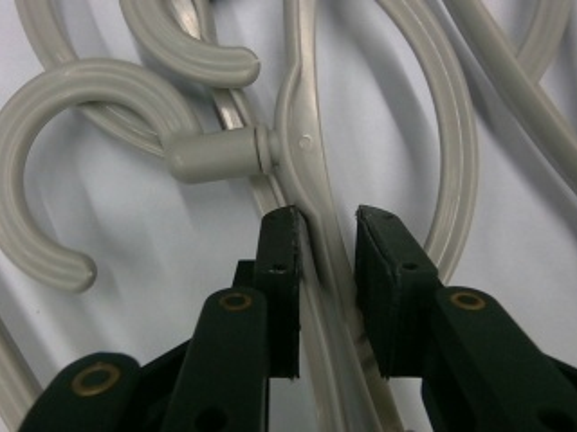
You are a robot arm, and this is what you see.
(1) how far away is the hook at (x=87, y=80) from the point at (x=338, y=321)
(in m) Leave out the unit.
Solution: 0.087
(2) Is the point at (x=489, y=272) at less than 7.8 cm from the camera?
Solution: no
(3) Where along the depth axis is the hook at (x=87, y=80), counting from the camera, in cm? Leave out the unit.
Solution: 9.8
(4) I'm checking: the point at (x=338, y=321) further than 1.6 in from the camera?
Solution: yes
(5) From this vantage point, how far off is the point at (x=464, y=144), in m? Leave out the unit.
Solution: 0.093
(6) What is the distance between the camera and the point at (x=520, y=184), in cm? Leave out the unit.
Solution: 12.1
